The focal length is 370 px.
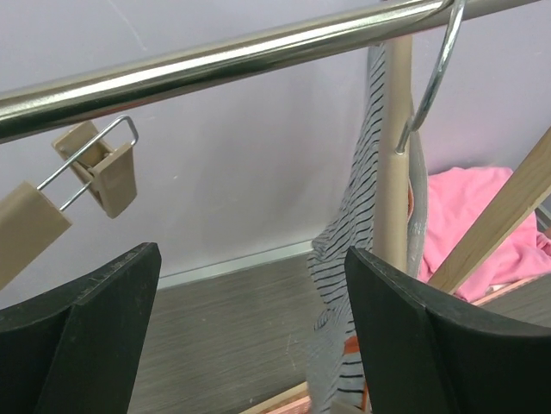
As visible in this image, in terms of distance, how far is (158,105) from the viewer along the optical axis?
0.404 metres

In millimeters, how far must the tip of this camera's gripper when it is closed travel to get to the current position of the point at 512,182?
215

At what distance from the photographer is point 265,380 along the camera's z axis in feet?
1.841

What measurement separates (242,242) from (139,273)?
54.4cm

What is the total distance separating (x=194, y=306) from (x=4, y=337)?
0.600 m

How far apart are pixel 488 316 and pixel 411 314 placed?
1.5 centimetres

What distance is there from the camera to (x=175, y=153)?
462 millimetres

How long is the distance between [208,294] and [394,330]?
577 millimetres

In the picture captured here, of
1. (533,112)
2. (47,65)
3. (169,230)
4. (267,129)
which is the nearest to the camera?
(47,65)

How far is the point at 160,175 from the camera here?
0.483 m

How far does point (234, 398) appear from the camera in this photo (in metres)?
0.544

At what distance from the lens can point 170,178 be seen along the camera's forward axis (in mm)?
491

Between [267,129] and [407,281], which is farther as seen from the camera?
[267,129]

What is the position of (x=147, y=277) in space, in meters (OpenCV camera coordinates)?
(-0.046, 0.025, 0.130)

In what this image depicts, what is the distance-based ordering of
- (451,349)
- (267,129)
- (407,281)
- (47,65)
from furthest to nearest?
(267,129)
(47,65)
(407,281)
(451,349)

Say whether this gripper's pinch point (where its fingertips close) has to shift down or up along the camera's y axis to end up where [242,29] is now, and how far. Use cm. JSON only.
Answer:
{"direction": "up", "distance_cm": 19.6}

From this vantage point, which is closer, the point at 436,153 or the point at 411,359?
the point at 411,359

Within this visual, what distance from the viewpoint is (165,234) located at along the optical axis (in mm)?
577

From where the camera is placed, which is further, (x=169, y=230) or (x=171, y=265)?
(x=171, y=265)

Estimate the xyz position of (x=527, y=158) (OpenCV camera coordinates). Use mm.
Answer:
(165, -32, 251)

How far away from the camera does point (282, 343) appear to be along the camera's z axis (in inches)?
23.46

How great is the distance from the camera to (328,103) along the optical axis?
479mm

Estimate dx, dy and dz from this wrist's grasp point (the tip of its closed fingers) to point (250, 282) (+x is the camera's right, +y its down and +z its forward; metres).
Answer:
(-0.034, 0.115, 0.511)

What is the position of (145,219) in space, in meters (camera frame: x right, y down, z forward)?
(-0.191, 0.018, 0.538)

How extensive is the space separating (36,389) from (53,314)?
0.014 meters

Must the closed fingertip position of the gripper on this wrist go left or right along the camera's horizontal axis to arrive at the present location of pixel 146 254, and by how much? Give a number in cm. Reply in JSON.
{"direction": "left", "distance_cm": 3.5}

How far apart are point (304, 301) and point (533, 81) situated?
0.490m
